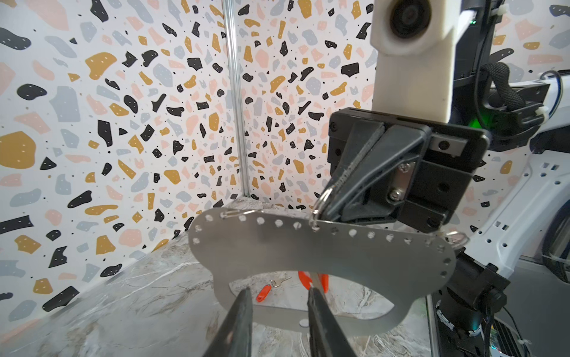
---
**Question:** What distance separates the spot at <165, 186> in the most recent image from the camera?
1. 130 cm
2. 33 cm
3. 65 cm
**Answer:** 3

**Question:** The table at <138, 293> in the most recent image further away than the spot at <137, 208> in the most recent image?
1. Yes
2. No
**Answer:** 2

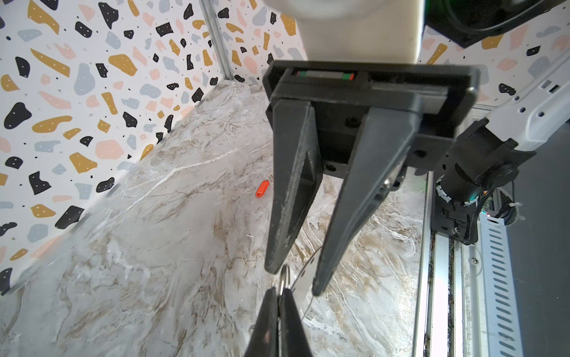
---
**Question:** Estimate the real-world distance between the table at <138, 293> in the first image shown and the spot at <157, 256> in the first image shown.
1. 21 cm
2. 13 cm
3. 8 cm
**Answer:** 2

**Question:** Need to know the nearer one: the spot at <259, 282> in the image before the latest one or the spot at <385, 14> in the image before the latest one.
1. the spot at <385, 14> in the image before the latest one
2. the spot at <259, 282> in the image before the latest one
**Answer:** 1

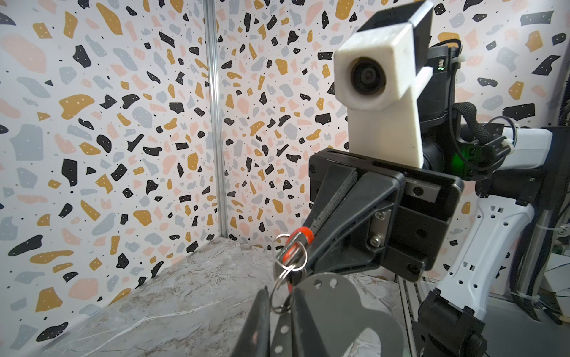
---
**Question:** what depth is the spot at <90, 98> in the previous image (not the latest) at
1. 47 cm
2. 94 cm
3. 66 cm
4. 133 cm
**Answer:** 1

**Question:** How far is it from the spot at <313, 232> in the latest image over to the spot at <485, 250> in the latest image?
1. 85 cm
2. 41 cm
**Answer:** 2

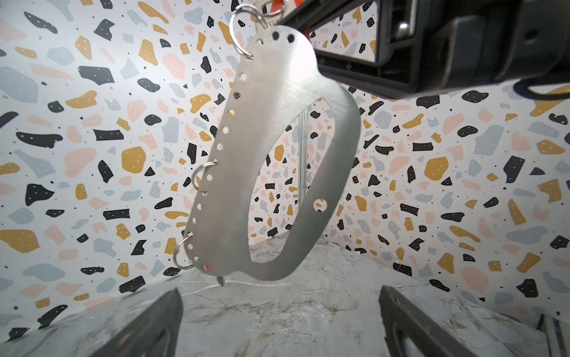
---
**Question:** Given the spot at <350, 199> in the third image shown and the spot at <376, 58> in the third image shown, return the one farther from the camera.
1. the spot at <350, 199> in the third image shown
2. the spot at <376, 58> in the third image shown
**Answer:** 1

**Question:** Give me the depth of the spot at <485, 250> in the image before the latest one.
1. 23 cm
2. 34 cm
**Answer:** 2

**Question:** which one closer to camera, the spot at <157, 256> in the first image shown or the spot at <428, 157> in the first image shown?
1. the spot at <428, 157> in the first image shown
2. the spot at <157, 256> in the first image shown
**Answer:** 1

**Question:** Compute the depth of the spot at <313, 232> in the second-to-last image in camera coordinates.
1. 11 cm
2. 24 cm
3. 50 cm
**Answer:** 1

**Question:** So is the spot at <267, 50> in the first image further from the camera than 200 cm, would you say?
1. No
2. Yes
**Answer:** 1

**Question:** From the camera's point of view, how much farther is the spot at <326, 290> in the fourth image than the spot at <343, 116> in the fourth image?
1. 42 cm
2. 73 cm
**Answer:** 1

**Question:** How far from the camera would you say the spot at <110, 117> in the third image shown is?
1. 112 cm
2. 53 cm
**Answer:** 2

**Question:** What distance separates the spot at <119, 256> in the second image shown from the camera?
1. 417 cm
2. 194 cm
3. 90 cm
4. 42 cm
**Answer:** 4

